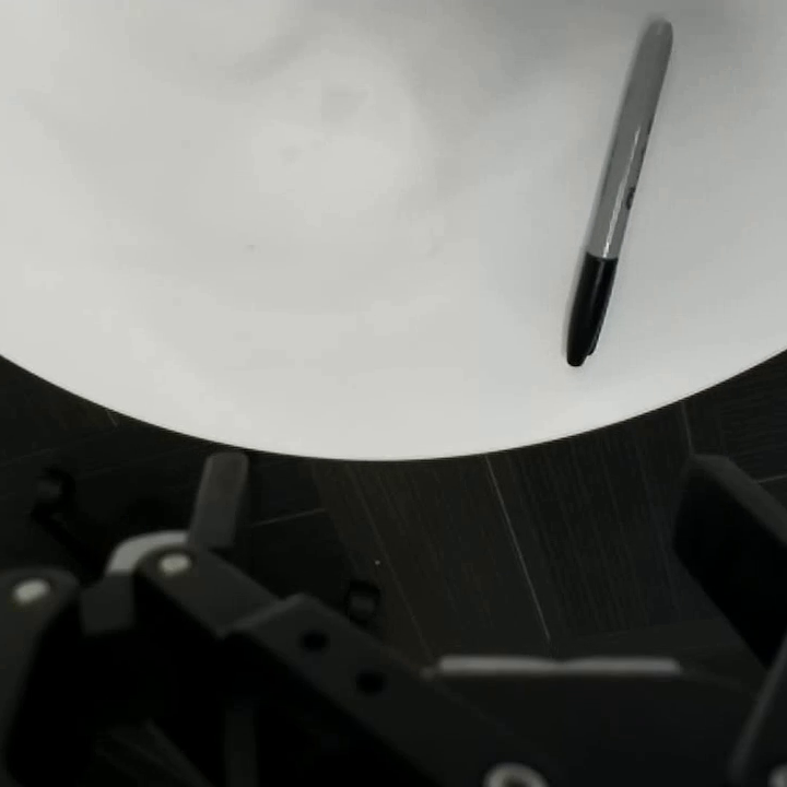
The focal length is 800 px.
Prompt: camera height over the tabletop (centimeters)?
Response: It's 33.1 cm up.

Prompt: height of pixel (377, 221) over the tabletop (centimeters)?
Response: It's 0.0 cm up.

